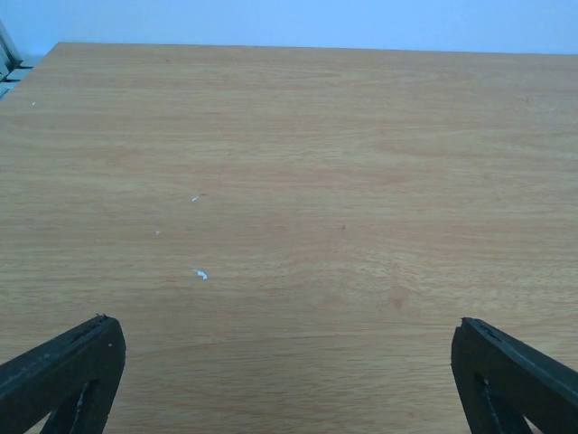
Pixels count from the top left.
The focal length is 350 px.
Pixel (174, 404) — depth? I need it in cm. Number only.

15

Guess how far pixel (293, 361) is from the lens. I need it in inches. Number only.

7

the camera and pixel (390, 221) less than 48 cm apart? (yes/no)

Yes

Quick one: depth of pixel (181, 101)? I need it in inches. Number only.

13

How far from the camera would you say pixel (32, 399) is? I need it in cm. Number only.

6

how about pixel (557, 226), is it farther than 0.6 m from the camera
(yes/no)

No

